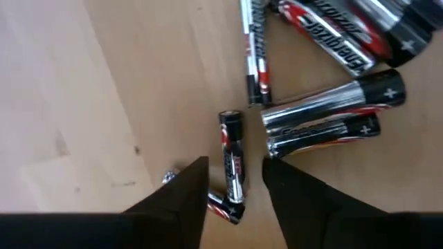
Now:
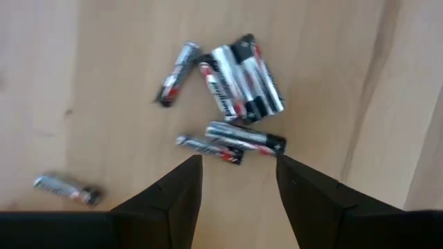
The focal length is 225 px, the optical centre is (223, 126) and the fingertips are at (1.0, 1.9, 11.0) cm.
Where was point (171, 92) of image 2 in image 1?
[265, 79]
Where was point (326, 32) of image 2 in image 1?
out of view
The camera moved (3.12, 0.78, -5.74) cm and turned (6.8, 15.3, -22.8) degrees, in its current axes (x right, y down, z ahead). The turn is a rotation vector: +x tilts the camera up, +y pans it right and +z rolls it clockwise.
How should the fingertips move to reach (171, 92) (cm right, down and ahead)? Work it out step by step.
Same point in image 1: (265, 79)
Lens distortion: small
Corrected for the turn = (265, 79) rotated by (-6.8, -15.3, 22.8) degrees = (215, 114)
Shift in x = 215 - 171 = 44 px
Pixels from centre = 215 - 223 = -8 px
Depth = (focal length * move right - pixels from centre * move ahead) / shift = (225 * 3.12 - (-8) * (-5.74)) / 44 = (702 - 45.92) / 44 = 656.08 / 44 = 14.9 cm
Right of the camera = (x - centre x) * depth / focal length = (171 - 223) * 14.9 / 225 = -3.4 cm
Down from the camera = (y - centre y) * depth / focal length = (92 - 126) * 14.9 / 225 = -2.3 cm
Offset = (right, down, depth) - fingertips = (-3.4, -2.3, 14.9) - (1.0, 1.9, 11.0) = (-4.4, -4.2, 3.9) cm
If I closed now, would that point be between the fingertips? no
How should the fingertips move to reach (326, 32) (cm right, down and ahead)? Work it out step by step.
Same point in image 1: out of view, so can't triangulate
Depth: about 13.9 cm
Right of the camera = (x - centre x) * depth / focal length = (326 - 223) * 13.9 / 225 = 6.4 cm
Down from the camera = (y - centre y) * depth / focal length = (32 - 126) * 13.9 / 225 = -5.8 cm
Offset = (right, down, depth) - fingertips = (6.4, -5.8, 13.9) - (1.0, 1.9, 11.0) = (5.4, -7.7, 2.9) cm
If I closed now, would that point be between the fingertips? no
